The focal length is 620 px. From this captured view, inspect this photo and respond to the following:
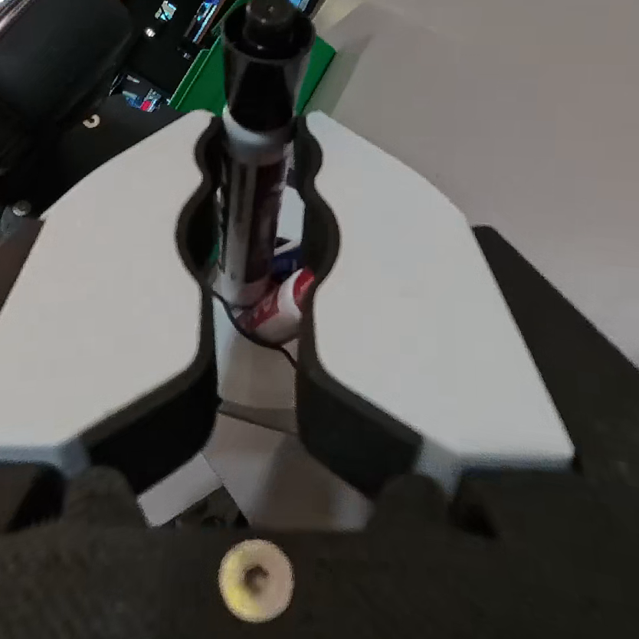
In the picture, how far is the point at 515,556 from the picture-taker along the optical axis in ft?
0.202

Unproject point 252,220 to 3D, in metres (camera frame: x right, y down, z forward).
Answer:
(-0.017, -0.026, 0.152)

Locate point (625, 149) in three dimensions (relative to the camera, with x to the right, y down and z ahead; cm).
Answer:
(9.2, -5.3, 18.9)

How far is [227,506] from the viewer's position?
33.6 cm

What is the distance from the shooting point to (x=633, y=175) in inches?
7.19

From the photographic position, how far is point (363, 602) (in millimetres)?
58

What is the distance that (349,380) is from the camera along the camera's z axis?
77mm

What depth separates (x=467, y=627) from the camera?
57mm

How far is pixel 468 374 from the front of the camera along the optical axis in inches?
3.12

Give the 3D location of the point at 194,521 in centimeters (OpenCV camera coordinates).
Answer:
(-6.7, 9.7, 35.3)

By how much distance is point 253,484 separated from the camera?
304 millimetres

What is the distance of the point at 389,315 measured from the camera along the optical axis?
84 millimetres
